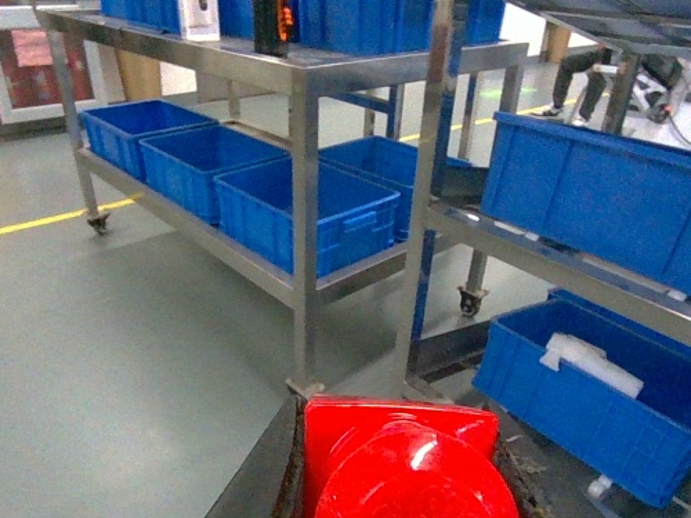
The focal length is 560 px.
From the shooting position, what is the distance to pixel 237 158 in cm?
202.6

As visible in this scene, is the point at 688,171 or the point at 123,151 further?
the point at 123,151

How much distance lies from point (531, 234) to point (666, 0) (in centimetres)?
37.4

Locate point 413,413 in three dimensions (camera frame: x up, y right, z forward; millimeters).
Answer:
(-24, 11, 86)

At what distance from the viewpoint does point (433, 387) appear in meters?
1.296

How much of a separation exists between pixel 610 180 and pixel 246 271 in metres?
0.927

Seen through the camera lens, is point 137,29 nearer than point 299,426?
No

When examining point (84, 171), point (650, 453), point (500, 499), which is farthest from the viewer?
point (84, 171)

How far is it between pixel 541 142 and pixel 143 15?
4.727 ft

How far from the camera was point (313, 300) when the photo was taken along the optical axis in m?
1.331

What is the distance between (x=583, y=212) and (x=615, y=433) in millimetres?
423

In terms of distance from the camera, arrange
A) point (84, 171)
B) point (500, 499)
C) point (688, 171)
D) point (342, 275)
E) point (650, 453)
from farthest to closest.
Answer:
point (84, 171) → point (342, 275) → point (650, 453) → point (688, 171) → point (500, 499)

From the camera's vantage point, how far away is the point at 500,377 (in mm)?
1170

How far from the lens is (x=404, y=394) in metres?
1.240

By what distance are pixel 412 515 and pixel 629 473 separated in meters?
1.111

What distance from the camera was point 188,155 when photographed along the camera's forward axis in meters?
2.030

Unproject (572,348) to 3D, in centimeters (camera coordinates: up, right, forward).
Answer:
(-17.4, 43.4, 106.1)

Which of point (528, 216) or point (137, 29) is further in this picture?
point (137, 29)

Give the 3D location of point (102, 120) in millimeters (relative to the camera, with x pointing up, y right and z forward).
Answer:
(541, -954, 2188)

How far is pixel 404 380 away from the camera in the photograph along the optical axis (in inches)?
48.13

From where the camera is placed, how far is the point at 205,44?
4.544 ft

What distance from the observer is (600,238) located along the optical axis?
2.855 ft

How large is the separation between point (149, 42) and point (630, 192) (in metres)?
1.288
